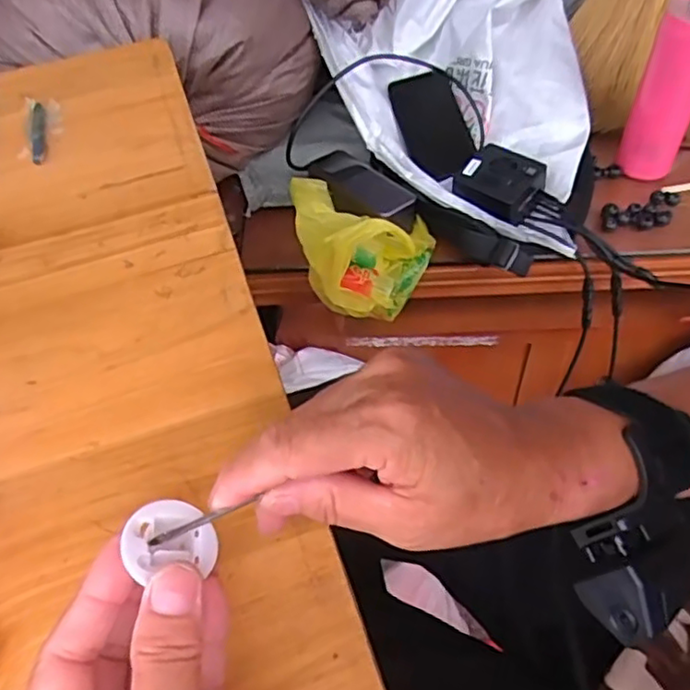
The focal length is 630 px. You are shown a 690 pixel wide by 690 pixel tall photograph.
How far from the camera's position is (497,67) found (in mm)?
762

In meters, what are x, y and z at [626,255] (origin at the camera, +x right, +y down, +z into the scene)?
(0.304, -0.097, 0.683)

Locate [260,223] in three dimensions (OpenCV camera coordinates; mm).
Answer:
(-100, -144, 751)

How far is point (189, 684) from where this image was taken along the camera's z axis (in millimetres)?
193

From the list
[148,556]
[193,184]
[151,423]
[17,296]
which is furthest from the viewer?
[193,184]

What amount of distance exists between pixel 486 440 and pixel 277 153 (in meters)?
0.641

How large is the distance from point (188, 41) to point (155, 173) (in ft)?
0.753

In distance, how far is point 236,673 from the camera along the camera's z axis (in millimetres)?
259

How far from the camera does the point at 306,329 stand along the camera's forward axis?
804 mm

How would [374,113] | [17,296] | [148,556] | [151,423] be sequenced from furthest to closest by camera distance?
[374,113], [17,296], [151,423], [148,556]

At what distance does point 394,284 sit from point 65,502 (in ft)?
1.367

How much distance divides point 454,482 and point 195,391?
16.8 centimetres

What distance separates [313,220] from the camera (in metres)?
0.610

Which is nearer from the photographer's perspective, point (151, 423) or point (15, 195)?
point (151, 423)

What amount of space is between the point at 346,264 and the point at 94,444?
0.328 m

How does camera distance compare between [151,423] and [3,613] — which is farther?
[151,423]

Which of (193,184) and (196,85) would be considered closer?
(193,184)

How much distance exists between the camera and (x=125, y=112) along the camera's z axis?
0.511 m

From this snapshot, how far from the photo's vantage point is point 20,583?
0.287 m

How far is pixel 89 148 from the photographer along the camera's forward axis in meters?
0.485

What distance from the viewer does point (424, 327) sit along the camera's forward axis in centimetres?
80.3

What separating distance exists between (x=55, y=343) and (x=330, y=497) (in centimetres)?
21.6

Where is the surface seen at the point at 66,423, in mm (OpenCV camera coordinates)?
(-147, 42, 335)
